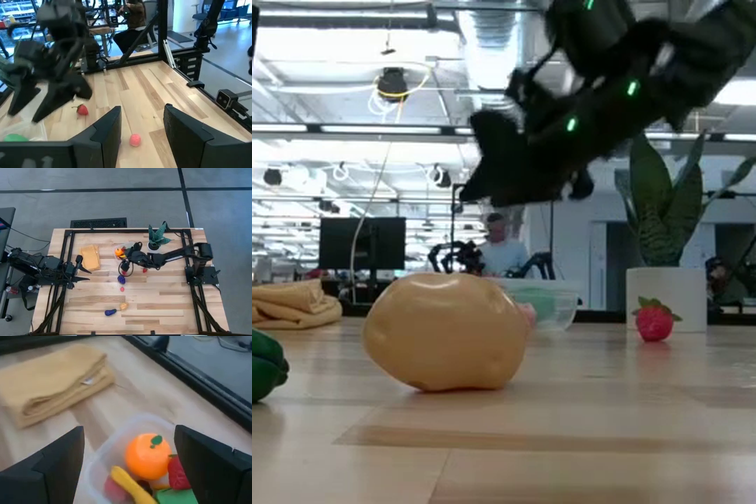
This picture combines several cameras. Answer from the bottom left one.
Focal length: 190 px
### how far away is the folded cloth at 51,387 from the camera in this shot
approximately 29.3 cm

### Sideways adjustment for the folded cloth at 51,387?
10.5 cm to the left

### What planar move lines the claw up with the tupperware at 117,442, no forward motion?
0.4 cm to the left / 5.9 cm down

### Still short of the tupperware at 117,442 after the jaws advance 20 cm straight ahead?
no

